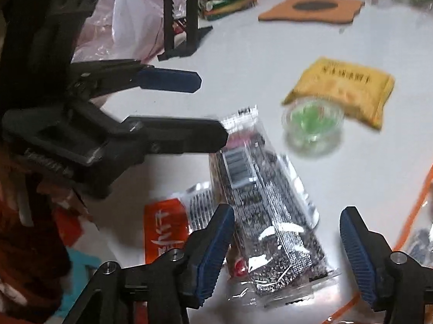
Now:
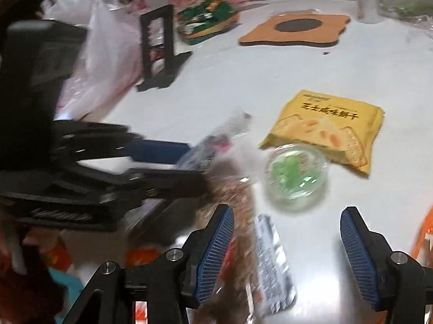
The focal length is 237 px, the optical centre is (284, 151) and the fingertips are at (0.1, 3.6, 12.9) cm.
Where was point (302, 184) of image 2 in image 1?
[321, 129]
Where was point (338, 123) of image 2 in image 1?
[353, 85]
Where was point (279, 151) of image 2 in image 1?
[300, 104]
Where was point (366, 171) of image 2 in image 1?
[379, 126]
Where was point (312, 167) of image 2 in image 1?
[330, 117]
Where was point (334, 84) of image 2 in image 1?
[349, 56]
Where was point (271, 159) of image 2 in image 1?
[292, 110]
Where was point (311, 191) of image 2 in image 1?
[329, 135]
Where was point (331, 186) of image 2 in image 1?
[345, 138]
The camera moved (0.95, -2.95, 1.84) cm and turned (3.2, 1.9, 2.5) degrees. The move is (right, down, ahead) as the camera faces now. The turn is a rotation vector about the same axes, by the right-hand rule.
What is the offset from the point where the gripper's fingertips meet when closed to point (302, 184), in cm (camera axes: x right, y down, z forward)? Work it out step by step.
Match in image 1: (321, 129)
Lens distortion: small
Without the rotation = (321, 129) rotated by (-3.2, -1.9, -2.5) degrees = (312, 141)
Parallax in y = 141 - 184 = -43 px
Pixels from centre = 141 - 151 = -10 px
Depth = (focal length × move down - pixels from centre × move ahead) / parallax = (237 × (-2.95) - (-10) × 1.84) / (-43) = (-699.15 - (-18.4)) / (-43) = -680.75 / (-43) = 15.8 cm
Right of the camera = (x - centre x) × depth / focal length = (302 - 284) × 15.8 / 237 = 1.2 cm
Down from the camera = (y - centre y) × depth / focal length = (184 - 151) × 15.8 / 237 = 2.2 cm
From the fingertips = (right, down, depth) - fingertips = (1.2, 2.2, 15.8) - (0.1, 3.6, 12.9) = (1.1, -1.4, 2.9) cm
Between the fingers? no
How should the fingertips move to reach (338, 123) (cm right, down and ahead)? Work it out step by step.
Match in image 1: (353, 85)
Lens distortion: too large to triangulate
Depth by eye ≈ 19.4 cm
Right of the camera = (x - centre x) × depth / focal length = (338 - 284) × 19.4 / 237 = 4.4 cm
Down from the camera = (y - centre y) × depth / focal length = (123 - 151) × 19.4 / 237 = -2.3 cm
From the fingertips = (right, down, depth) - fingertips = (4.4, -2.3, 19.4) - (0.1, 3.6, 12.9) = (4.3, -5.9, 6.5) cm
Between the fingers? no
